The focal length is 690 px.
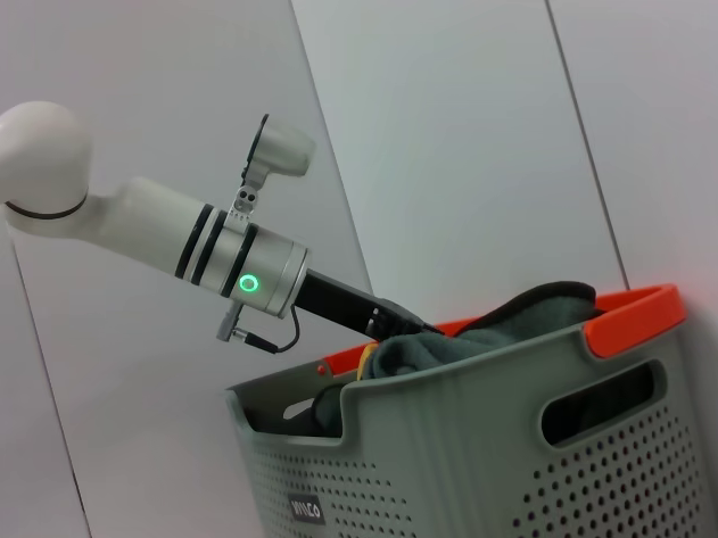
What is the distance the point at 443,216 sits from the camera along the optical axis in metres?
0.714

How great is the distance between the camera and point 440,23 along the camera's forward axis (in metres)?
0.673

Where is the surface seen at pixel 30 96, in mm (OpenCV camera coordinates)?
(-322, -170, 688)

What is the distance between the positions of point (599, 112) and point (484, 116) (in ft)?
0.453

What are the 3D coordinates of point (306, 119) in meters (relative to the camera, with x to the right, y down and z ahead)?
(-0.065, -0.185, 0.857)

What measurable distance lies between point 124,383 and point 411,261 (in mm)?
328

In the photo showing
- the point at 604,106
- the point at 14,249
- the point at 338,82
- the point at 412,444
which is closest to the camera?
the point at 412,444

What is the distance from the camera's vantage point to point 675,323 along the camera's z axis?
1.473ft

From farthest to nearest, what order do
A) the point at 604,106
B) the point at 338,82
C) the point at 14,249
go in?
the point at 338,82 → the point at 14,249 → the point at 604,106

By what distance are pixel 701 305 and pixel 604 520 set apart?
0.552 feet

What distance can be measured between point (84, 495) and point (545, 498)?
18.05 inches

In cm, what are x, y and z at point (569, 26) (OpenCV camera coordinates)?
(16.4, -18.9, 54.2)

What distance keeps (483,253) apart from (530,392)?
0.295m

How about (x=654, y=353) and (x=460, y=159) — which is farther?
(x=460, y=159)

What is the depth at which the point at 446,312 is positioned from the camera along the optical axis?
739mm

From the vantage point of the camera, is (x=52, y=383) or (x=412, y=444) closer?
(x=412, y=444)

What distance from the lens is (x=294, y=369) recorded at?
69.6 cm

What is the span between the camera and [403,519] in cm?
40.2

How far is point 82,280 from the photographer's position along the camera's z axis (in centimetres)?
68.2

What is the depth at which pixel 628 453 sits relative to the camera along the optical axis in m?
0.421

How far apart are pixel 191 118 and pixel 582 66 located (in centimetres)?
43.2

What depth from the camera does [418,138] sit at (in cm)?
72.9
